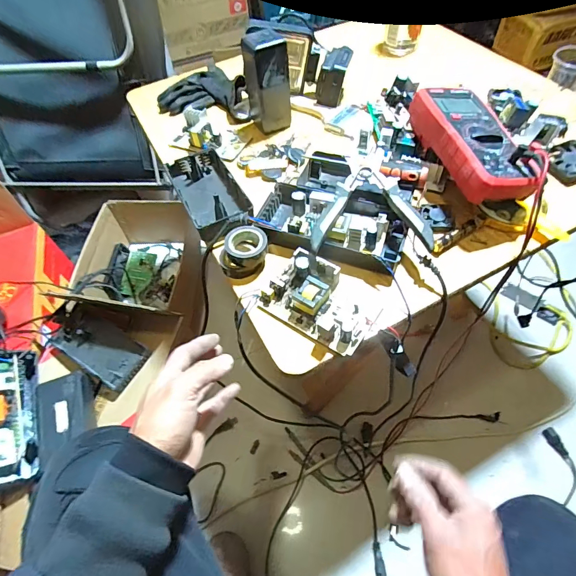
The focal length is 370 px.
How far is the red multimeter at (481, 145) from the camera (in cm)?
46.0
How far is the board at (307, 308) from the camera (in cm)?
40.1
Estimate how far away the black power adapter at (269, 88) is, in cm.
56.3
